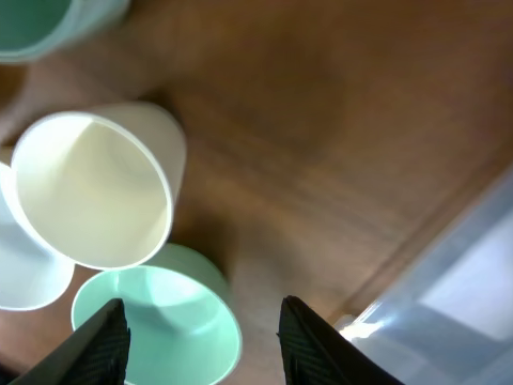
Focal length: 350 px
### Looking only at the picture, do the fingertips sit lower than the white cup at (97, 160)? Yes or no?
yes

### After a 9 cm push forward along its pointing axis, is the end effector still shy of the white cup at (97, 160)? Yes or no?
yes

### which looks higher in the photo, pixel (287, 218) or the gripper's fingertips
pixel (287, 218)

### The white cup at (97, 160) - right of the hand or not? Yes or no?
no

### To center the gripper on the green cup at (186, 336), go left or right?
left

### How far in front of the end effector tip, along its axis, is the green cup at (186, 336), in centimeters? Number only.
13.9

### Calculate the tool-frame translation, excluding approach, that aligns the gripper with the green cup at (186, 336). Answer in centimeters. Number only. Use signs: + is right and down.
-1.7, 16.5

